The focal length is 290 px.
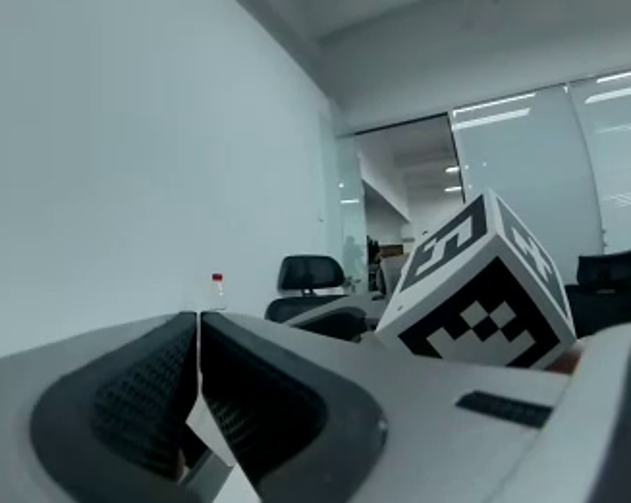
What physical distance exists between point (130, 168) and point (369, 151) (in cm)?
363.4

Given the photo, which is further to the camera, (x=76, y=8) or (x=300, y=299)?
(x=300, y=299)

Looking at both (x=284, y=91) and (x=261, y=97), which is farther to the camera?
(x=284, y=91)

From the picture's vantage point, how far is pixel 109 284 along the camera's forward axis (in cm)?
62.3

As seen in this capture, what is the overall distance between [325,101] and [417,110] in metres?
0.866

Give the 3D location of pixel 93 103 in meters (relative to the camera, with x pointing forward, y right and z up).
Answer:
(0.523, -0.547, 0.367)

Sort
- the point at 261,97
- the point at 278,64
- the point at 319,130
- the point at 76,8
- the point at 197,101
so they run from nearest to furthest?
1. the point at 76,8
2. the point at 197,101
3. the point at 261,97
4. the point at 278,64
5. the point at 319,130

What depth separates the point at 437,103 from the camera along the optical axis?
96.52 inches

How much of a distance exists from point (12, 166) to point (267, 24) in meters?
2.022

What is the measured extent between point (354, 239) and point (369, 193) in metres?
2.098

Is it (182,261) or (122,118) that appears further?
(182,261)

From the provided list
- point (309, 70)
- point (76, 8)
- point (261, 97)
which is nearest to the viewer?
point (76, 8)

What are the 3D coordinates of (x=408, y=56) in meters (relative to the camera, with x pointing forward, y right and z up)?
(2.450, 0.989, 1.701)

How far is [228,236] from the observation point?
1077mm

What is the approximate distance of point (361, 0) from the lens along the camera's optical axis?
221.9 cm

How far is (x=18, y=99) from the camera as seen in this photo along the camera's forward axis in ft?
1.126

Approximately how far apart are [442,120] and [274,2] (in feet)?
5.804

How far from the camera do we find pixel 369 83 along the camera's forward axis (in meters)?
2.570

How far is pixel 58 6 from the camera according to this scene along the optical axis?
1.205ft

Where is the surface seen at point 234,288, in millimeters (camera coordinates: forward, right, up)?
(1119, -300, -148)

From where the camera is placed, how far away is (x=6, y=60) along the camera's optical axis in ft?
0.961

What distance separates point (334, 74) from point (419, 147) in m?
1.824

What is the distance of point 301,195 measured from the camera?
1713 mm
